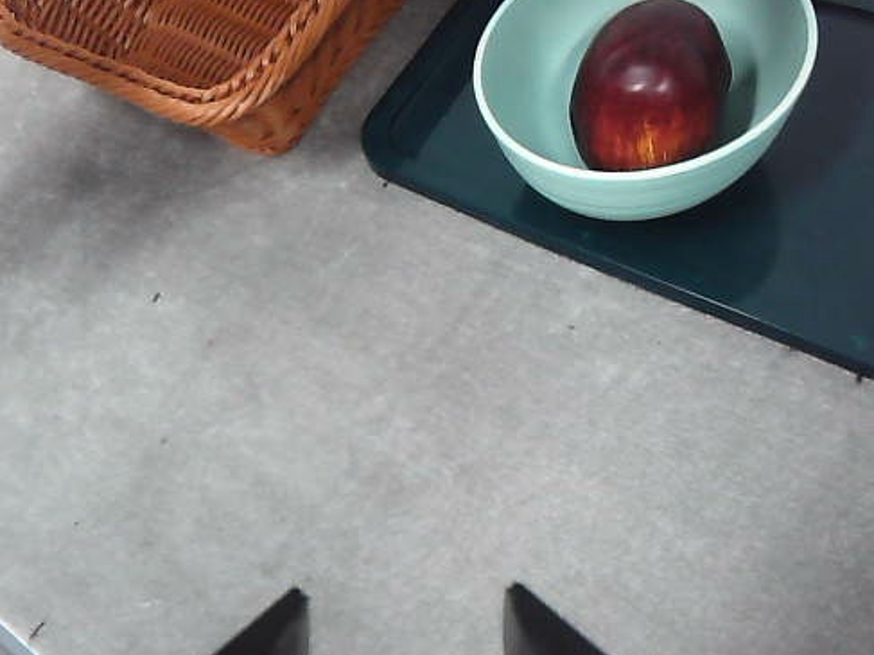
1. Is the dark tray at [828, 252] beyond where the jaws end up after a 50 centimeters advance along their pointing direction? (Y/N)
N.
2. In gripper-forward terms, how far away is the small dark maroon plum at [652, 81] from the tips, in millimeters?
208 millimeters.
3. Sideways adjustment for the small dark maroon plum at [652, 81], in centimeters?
Right by 8.8 centimeters.
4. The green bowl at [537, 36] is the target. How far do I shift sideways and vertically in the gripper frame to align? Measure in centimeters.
Right by 5.6 centimeters, then up by 9.8 centimeters.
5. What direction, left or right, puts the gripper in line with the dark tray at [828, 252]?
Right.
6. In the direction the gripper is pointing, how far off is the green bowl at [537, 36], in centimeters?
26.8 centimeters.
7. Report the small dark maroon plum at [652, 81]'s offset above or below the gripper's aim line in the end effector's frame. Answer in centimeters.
Up by 8.0 centimeters.
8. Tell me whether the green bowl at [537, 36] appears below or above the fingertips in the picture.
Above.
